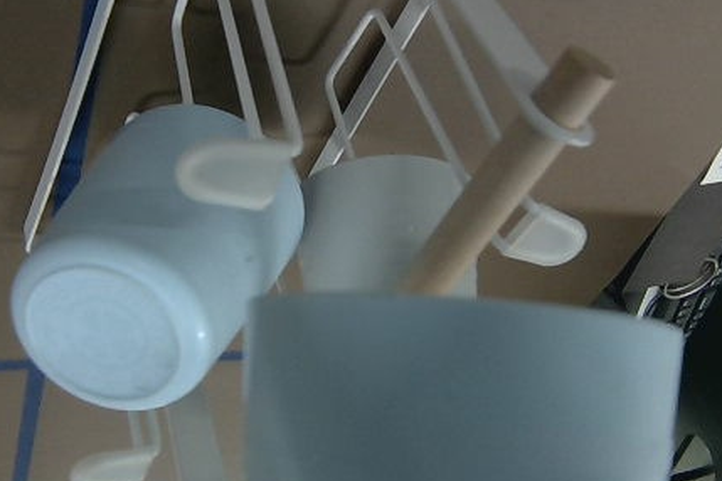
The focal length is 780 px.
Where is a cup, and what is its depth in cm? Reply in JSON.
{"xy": [460, 458], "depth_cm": 10.2}
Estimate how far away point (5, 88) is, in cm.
31.9
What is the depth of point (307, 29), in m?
0.343
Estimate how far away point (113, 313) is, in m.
0.207
